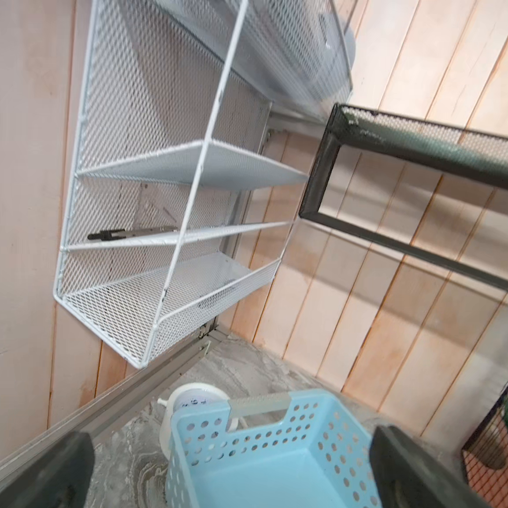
need to line up on the basket located at (288, 472), how much each way
Answer in centimetres. Roughly is fine.
Answer: right 7 centimeters; down 26 centimeters
Moving forward 8 centimeters along where it's aimed, does the hand stay short of the basket located at (288, 472)?
Answer: yes
